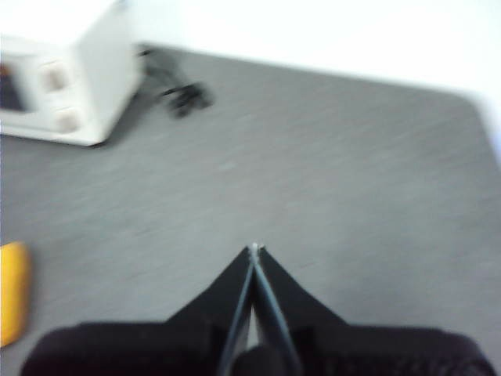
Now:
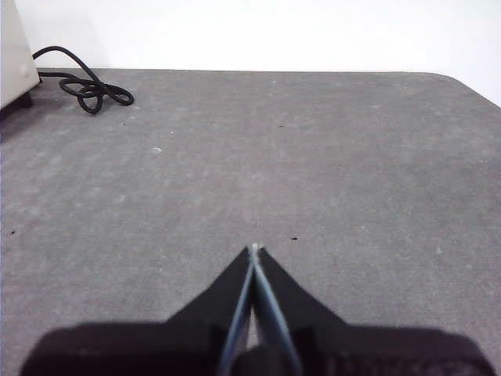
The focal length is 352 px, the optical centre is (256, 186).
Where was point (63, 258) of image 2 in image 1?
[177, 255]
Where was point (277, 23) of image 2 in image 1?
[340, 37]
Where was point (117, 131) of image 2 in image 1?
[201, 140]
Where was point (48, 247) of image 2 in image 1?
[168, 245]
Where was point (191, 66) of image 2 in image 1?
[258, 59]
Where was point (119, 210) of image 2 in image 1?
[207, 222]
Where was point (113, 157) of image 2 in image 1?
[199, 169]
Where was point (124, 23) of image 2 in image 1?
[208, 17]
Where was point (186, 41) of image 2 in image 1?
[258, 39]
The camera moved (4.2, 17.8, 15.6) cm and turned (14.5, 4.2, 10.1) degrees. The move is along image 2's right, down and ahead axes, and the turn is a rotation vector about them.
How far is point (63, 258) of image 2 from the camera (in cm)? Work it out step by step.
Same point in image 1: (177, 255)
Lens distortion: small
Without the rotation = (177, 255) rotated by (-14.5, -4.2, -10.1) degrees = (164, 374)
Parallax in y = 374 − 258 = 116 px
Pixels from centre = 374 − 186 = 188 px
Depth = (focal length × move down − pixels from centre × move ahead) / parallax = (352 × 17.8 − 188 × 15.6) / 116 = (6265.6 − 2932.8) / 116 = 3332.8 / 116 = 28.7 cm
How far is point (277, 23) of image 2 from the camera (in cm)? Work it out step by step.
Same point in image 1: (340, 37)
Lens distortion: small
Without the rotation = (340, 37) rotated by (-14.5, -4.2, -10.1) degrees = (291, 126)
Parallax in y = 126 − 23 = 103 px
Pixels from centre = 126 − 186 = -60 px
Depth = (focal length × move down − pixels from centre × move ahead) / parallax = (352 × 17.8 − (-60) × 15.6) / 103 = (6265.6 − (-936)) / 103 = 7201.6 / 103 = 69.9 cm
